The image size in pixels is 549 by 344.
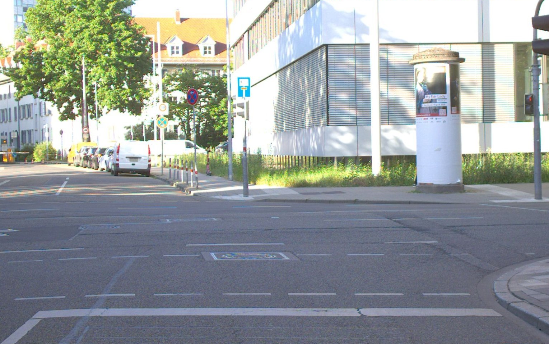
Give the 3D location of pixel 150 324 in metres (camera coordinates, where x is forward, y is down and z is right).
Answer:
(10.66, 1.31, -1.07)

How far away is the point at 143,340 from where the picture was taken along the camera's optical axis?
9.82 m

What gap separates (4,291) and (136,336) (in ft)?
12.8

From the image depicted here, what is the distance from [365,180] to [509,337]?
3023cm

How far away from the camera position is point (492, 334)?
410 inches

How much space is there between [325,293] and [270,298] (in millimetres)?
702

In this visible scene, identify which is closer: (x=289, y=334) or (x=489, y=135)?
(x=289, y=334)

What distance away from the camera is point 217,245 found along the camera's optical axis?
18620 millimetres

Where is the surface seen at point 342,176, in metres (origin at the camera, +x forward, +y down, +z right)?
(41.15, 0.17, 2.26)

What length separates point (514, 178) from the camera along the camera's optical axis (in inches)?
1589

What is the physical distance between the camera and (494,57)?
4759 cm

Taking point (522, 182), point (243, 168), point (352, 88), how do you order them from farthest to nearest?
1. point (243, 168)
2. point (352, 88)
3. point (522, 182)

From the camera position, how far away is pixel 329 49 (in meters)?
48.9

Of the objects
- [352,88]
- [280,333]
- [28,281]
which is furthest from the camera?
[352,88]

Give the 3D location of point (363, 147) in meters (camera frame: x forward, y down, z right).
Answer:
(47.01, -0.93, 3.40)

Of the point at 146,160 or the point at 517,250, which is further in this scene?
the point at 146,160

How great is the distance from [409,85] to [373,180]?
808 cm

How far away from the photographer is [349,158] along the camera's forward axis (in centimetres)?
4157

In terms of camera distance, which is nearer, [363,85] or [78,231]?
[78,231]

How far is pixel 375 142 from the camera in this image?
47.1 metres

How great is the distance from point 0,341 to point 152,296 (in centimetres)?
289

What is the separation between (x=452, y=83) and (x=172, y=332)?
2679cm

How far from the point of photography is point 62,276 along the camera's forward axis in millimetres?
14720
